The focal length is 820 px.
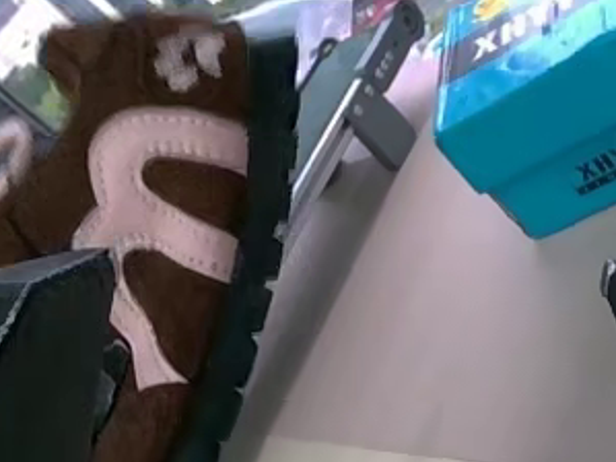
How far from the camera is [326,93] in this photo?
60.1cm

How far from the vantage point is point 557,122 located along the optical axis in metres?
0.389

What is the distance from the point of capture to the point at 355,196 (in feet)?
2.097

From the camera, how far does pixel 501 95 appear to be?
1.264 ft

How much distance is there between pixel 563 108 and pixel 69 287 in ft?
1.110

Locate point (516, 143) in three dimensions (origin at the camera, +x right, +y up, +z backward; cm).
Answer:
(10.2, 4.3, -40.0)

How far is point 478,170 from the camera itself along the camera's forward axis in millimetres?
415

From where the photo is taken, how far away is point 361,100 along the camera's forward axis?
1.897 feet

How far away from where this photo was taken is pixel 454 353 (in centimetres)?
42.8

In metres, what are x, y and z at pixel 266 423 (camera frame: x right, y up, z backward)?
(-0.025, -0.118, -0.497)

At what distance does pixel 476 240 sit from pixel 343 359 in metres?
0.108

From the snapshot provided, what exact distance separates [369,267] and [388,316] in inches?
2.47

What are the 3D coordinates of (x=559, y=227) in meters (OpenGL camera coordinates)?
(0.134, 0.002, -0.435)

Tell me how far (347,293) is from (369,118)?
0.429ft

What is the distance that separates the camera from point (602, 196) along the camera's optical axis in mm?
416

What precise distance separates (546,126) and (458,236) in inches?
4.88

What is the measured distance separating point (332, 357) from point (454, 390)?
110 millimetres

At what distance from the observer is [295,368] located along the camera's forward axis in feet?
1.704
